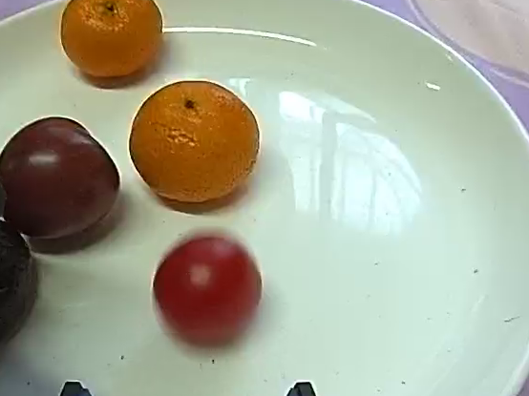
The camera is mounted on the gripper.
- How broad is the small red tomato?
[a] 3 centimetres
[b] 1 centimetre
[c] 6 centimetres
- a
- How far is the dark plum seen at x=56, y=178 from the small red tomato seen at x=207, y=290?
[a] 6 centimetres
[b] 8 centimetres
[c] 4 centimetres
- a
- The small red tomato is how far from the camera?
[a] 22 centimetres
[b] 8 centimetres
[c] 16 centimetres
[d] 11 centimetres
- c
